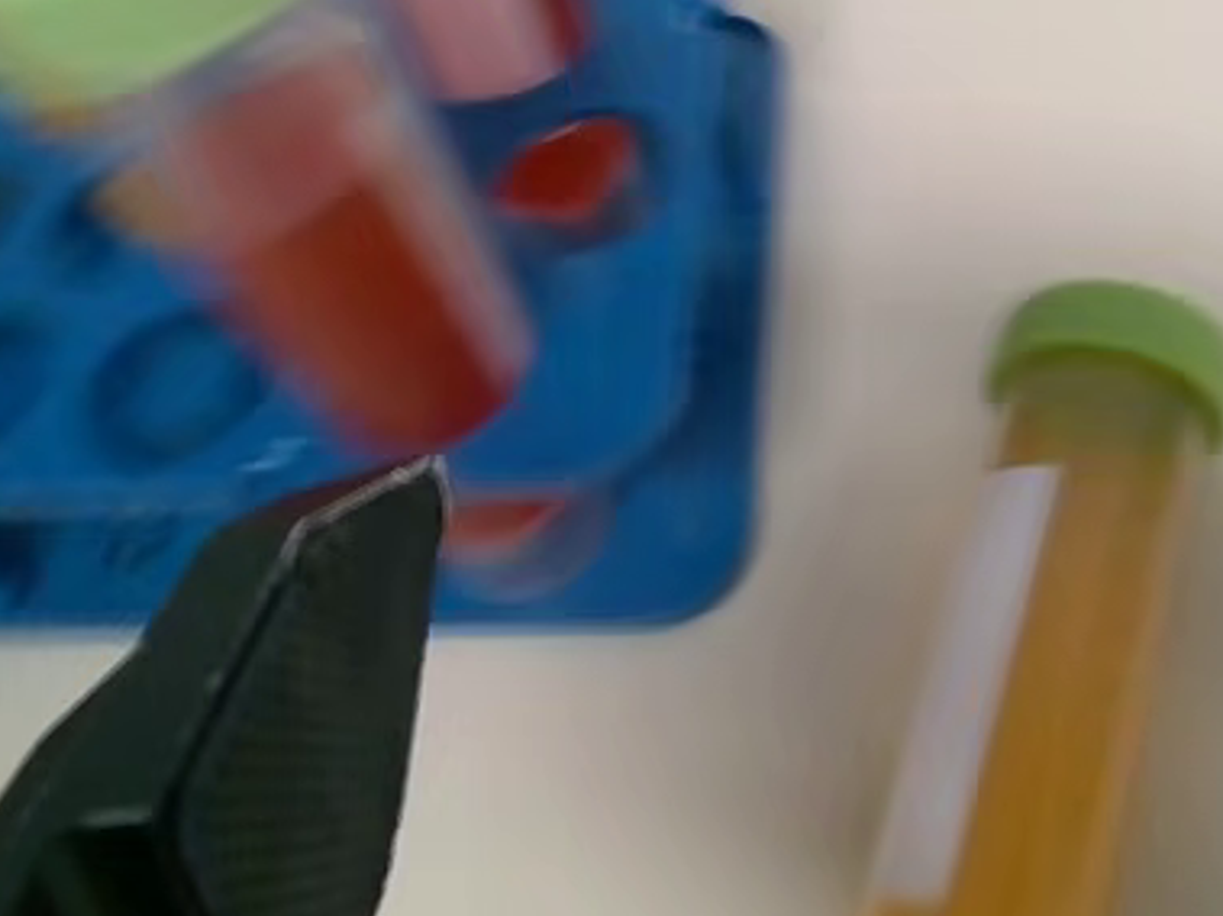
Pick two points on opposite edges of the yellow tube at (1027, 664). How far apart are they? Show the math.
Physical span ≈ 2.5 cm
Edges: (937, 643), (1144, 693)
Span in the image = √((1144 - 937)² + (693 - 643)²) = 213 px
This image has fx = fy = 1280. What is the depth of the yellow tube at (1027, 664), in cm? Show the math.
Distance from the camera = focal length · physical span / span in the image = 1280 · 2.5 / 213 = 15.0 cm
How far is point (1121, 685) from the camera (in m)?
0.152
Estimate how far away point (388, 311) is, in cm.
13.9
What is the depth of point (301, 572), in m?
0.076
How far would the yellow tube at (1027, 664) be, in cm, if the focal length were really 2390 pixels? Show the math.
Distance from the camera = focal length · physical span / span in the image = 2390 · 2.5 / 213 = 28.1 cm
